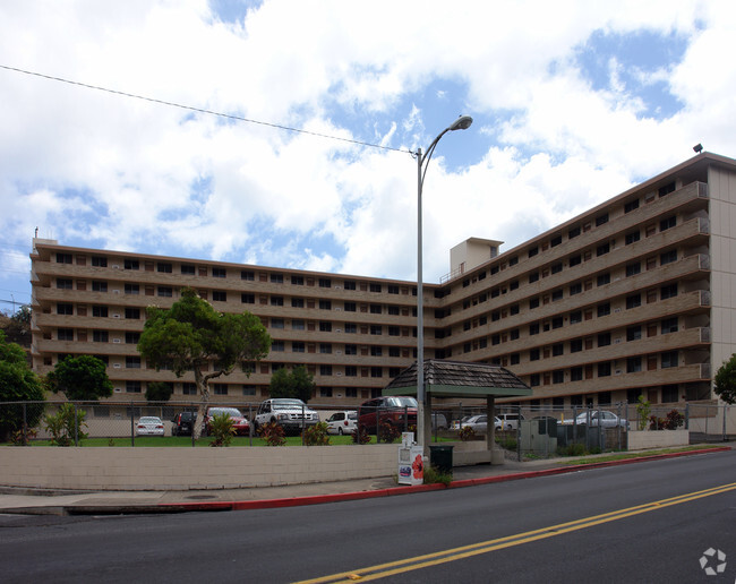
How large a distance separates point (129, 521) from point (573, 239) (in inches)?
1995

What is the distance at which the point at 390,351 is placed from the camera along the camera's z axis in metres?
73.9

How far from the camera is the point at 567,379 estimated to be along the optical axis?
5675 cm

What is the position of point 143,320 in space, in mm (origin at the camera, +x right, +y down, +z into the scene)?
(-22475, 2887, 64125)

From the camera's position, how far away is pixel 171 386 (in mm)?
64438

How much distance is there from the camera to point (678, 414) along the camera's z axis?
32031 mm

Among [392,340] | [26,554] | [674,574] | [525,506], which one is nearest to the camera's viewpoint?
[674,574]

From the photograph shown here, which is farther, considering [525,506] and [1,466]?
[1,466]

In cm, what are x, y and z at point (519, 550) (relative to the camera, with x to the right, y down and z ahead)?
(181, 309, 766)

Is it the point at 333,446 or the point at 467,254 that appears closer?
the point at 333,446

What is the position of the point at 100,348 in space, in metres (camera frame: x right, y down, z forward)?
(-26.05, 5.45, 62.38)

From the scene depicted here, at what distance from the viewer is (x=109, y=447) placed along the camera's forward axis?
50.8 ft

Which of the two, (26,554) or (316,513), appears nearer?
(26,554)

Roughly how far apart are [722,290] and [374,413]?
3414 centimetres

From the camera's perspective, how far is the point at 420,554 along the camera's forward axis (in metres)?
7.62

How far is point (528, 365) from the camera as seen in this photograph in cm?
6188

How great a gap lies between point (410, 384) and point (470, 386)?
6.04ft

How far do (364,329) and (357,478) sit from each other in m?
55.2

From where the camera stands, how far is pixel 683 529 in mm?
8836

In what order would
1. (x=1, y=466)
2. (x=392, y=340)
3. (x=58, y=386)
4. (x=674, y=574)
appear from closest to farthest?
1. (x=674, y=574)
2. (x=1, y=466)
3. (x=58, y=386)
4. (x=392, y=340)

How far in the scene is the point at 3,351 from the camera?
38.8m

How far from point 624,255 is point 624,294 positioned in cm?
311

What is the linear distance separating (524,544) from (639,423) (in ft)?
80.9
